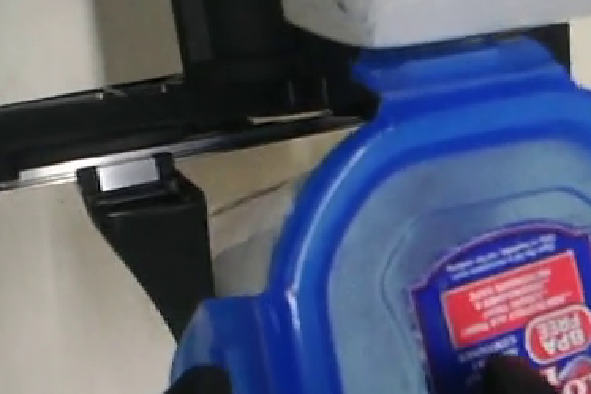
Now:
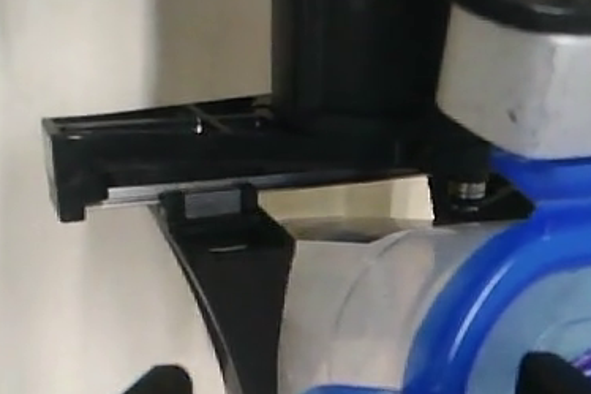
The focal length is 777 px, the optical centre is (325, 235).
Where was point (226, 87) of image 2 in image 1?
hidden
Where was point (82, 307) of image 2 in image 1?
[82, 320]
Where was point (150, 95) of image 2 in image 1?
hidden
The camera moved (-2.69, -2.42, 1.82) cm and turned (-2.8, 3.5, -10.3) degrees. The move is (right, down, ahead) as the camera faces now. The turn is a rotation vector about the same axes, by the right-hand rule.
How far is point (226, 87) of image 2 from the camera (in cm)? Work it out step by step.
Match in image 1: hidden, so can't triangulate
Depth ≈ 26.1 cm
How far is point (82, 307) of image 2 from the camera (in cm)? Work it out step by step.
Match in image 1: (82, 320)
Lens distortion: small
With the camera's turn undone = (82, 320) rotated by (2.8, -3.5, 10.3) degrees = (22, 233)
Parallax in y = 233 - 307 = -74 px
Pixels from centre = 233 - 235 = -2 px
Depth = (focal length · move down - pixels from centre · move ahead) / parallax = (777 · (-2.42) - (-2) · 1.82) / (-74) = (-1880.34 - (-3.64)) / (-74) = -1876.7 / (-74) = 25.4 cm
